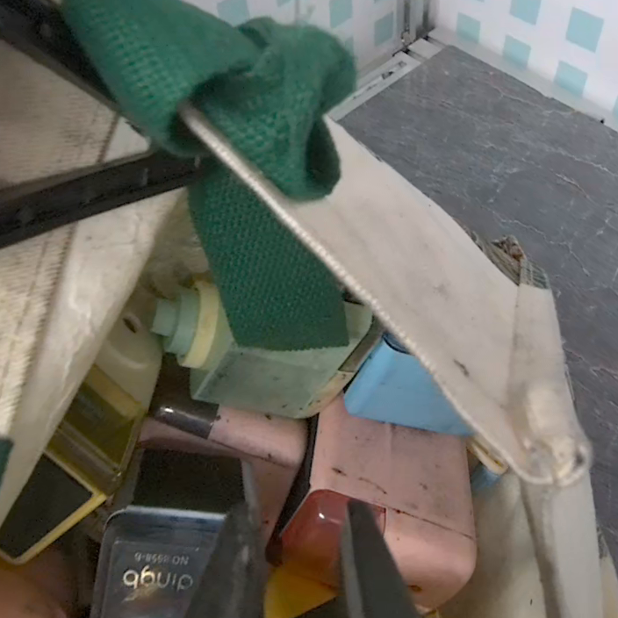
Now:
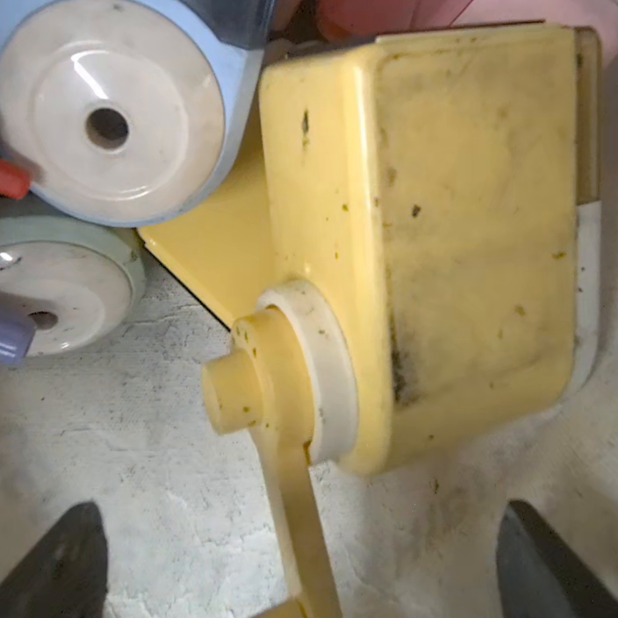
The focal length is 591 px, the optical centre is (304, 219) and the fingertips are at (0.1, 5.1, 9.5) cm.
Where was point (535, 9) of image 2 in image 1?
[411, 559]
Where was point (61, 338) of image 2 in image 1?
out of view
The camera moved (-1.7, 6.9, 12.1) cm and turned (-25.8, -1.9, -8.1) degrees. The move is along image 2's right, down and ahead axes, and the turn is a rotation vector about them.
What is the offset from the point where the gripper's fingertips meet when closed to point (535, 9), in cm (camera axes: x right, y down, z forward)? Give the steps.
In image 1: (411, 559)
Lens distortion: small, but non-square pixels can throw off triangulation
Depth by eye ~ 16.0 cm
Right of the camera ~ 6.3 cm
Down from the camera ~ -5.3 cm
Offset = (right, down, depth) - fingertips = (6.3, -5.3, 16.0) - (0.1, 5.1, 9.5) = (6.2, -10.4, 6.5) cm
Between the fingers? no
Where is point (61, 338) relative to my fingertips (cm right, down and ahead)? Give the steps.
In image 1: out of view, so can't triangulate
Depth by eye ~ 16.2 cm
Right of the camera ~ -6.7 cm
Down from the camera ~ 3.0 cm
Offset = (right, down, depth) - fingertips = (-6.7, 3.0, 16.2) - (0.1, 5.1, 9.5) = (-6.8, -2.1, 6.7) cm
Between the fingers? no
